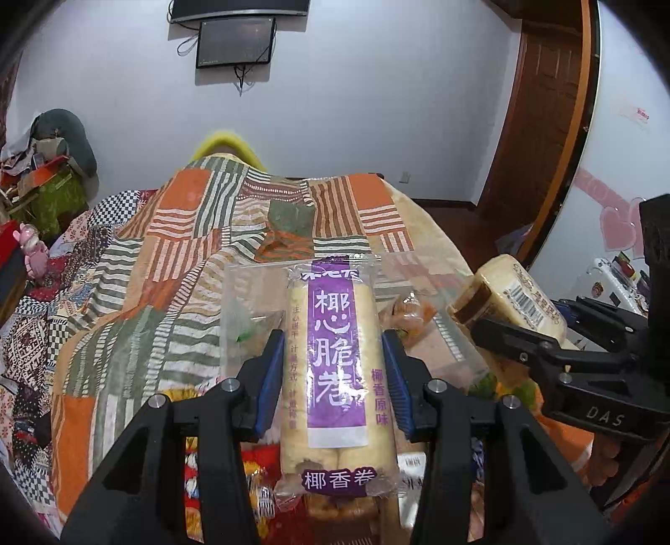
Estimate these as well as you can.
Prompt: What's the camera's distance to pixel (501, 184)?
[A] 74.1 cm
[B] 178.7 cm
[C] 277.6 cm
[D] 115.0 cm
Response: [B] 178.7 cm

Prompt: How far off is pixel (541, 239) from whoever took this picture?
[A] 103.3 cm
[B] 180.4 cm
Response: [A] 103.3 cm

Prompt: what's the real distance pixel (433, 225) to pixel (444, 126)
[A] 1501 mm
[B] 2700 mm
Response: [A] 1501 mm

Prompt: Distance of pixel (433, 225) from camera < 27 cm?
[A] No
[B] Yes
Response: [A] No

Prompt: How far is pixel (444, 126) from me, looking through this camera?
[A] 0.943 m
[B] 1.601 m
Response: [B] 1.601 m

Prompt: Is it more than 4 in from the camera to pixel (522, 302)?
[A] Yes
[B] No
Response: [A] Yes

